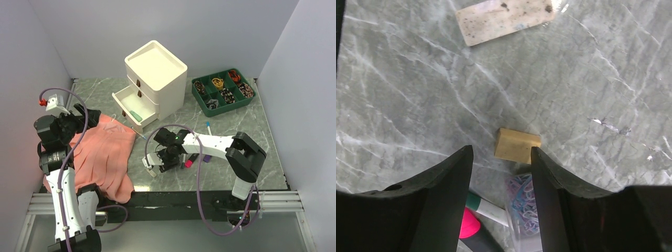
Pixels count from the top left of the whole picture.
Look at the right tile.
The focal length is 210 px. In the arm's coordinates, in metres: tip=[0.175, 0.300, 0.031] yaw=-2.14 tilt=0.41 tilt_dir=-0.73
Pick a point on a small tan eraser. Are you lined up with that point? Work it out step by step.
Small tan eraser: pixel (517, 145)
Going straight down, the gripper lands at: (500, 143)
Error right in the image ≈ 0.013 m
Error up in the image ≈ -0.002 m
Image right, in the arm's axes = (cos(yaw), sin(yaw)) = (cos(-2.14), sin(-2.14)) = (-0.539, -0.842)
Image up, in the arm's axes = (-sin(yaw), cos(yaw)) = (0.842, -0.539)
Move = error right · image right + error up · image up = 0.013 · (-0.539, -0.842) + (-0.002) · (0.842, -0.539) = (-0.009, -0.010) m
New position = tip + move = (0.175, 0.300) + (-0.009, -0.010) = (0.166, 0.290) m
Distance to move = √((-0.009)² + (-0.010)²) = 0.013 m
Lined up (within 0.02 m)? 0.013 < 0.02, so yes
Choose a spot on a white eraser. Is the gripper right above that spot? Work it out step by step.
White eraser: pixel (504, 18)
Going straight down, the gripper lands at: (500, 143)
Error right in the image ≈ 0.004 m
Error up in the image ≈ 0.085 m
Image right, in the arm's axes = (cos(yaw), sin(yaw)) = (cos(-2.14), sin(-2.14)) = (-0.539, -0.842)
Image up, in the arm's axes = (-sin(yaw), cos(yaw)) = (0.842, -0.539)
Move = error right · image right + error up · image up = 0.004 · (-0.539, -0.842) + 0.085 · (0.842, -0.539) = (0.069, -0.049) m
New position = tip + move = (0.175, 0.300) + (0.069, -0.049) = (0.244, 0.251) m
Distance to move = √(0.069² + (-0.049)²) = 0.085 m
Lined up (within 0.02 m)? 0.085 ≥ 0.02, so no
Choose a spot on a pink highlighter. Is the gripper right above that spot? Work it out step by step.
Pink highlighter: pixel (468, 226)
Going straight down, the gripper lands at: (500, 143)
Error right in the image ≈ -0.031 m
Error up in the image ≈ -0.090 m
Image right, in the arm's axes = (cos(yaw), sin(yaw)) = (cos(-2.14), sin(-2.14)) = (-0.539, -0.842)
Image up, in the arm's axes = (-sin(yaw), cos(yaw)) = (0.842, -0.539)
Move = error right · image right + error up · image up = -0.031 · (-0.539, -0.842) + (-0.090) · (0.842, -0.539) = (-0.059, 0.075) m
New position = tip + move = (0.175, 0.300) + (-0.059, 0.075) = (0.116, 0.375) m
Distance to move = √((-0.059)² + 0.075²) = 0.095 m
Lined up (within 0.02 m)? 0.095 ≥ 0.02, so no
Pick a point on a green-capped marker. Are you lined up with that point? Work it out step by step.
Green-capped marker: pixel (486, 207)
Going straight down, the gripper lands at: (500, 143)
Error right in the image ≈ -0.015 m
Error up in the image ≈ -0.074 m
Image right, in the arm's axes = (cos(yaw), sin(yaw)) = (cos(-2.14), sin(-2.14)) = (-0.539, -0.842)
Image up, in the arm's axes = (-sin(yaw), cos(yaw)) = (0.842, -0.539)
Move = error right · image right + error up · image up = -0.015 · (-0.539, -0.842) + (-0.074) · (0.842, -0.539) = (-0.054, 0.053) m
New position = tip + move = (0.175, 0.300) + (-0.054, 0.053) = (0.121, 0.353) m
Distance to move = √((-0.054)² + 0.053²) = 0.076 m
Lined up (within 0.02 m)? 0.076 ≥ 0.02, so no
